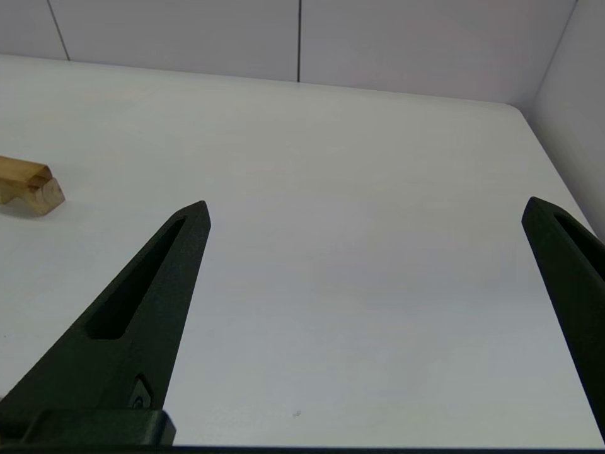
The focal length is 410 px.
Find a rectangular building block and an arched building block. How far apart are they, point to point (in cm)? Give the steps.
Rectangular building block: pixel (12, 169), depth: about 37.7 cm
Arched building block: pixel (43, 195), depth: about 38.2 cm
Gap across the image: about 3.6 cm
Depth gap = 38.2 - 37.7 = 0.5 cm
Distance = sqrt(gap across the image^2 + depth gap^2) = sqrt(3.6^2 + 0.5^2) = 3.6 cm
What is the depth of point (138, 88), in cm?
61.6
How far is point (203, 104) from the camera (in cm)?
58.7
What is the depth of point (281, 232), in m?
0.39
